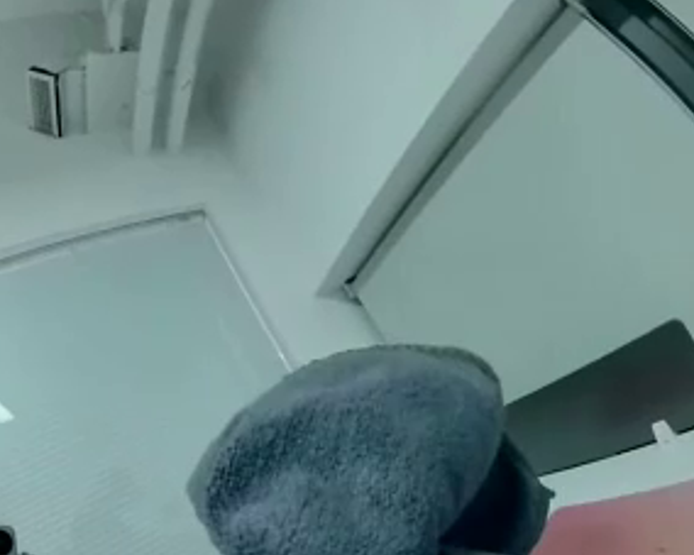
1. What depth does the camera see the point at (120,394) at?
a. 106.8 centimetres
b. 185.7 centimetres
a
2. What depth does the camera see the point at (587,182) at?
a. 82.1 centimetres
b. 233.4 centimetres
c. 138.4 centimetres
a
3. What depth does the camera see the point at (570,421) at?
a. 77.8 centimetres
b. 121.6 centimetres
a
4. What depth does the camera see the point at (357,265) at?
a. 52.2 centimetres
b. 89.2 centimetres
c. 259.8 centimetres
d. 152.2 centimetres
d
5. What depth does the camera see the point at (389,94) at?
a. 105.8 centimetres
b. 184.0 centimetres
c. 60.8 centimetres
a
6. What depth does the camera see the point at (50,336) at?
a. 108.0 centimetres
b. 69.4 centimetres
a
